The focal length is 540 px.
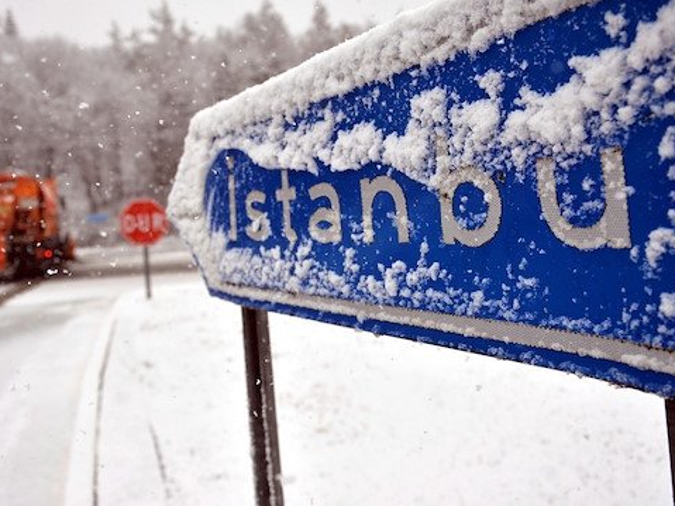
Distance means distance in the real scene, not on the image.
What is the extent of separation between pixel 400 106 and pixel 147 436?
11.8ft

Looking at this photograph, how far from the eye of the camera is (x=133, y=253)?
83.8 ft

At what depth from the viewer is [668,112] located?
0.57 metres

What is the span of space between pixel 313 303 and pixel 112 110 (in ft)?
164

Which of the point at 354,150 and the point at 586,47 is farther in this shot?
the point at 354,150

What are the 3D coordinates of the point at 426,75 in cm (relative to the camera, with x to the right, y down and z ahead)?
(14, -29, 88)

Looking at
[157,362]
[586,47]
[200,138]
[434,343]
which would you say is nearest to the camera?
[586,47]

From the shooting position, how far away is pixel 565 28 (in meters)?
0.66

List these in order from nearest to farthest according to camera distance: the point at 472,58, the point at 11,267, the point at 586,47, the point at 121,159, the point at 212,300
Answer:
the point at 586,47
the point at 472,58
the point at 212,300
the point at 11,267
the point at 121,159

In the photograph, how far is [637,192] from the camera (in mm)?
610

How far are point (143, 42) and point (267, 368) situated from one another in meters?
59.5

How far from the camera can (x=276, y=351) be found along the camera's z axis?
5663mm

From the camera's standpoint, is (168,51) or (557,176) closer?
(557,176)

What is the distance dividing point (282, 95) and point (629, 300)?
88cm

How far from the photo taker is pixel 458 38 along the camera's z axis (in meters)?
0.81

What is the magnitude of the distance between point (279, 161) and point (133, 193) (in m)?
47.5

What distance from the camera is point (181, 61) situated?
160 ft

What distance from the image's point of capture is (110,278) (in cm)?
1457

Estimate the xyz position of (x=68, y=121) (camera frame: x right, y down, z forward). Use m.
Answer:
(-21.97, -10.69, 43.10)

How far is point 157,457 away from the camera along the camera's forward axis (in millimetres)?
3493

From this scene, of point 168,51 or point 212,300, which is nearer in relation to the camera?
point 212,300

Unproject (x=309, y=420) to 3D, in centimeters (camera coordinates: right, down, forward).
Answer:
(-21, 120, 387)

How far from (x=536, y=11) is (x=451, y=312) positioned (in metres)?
0.45
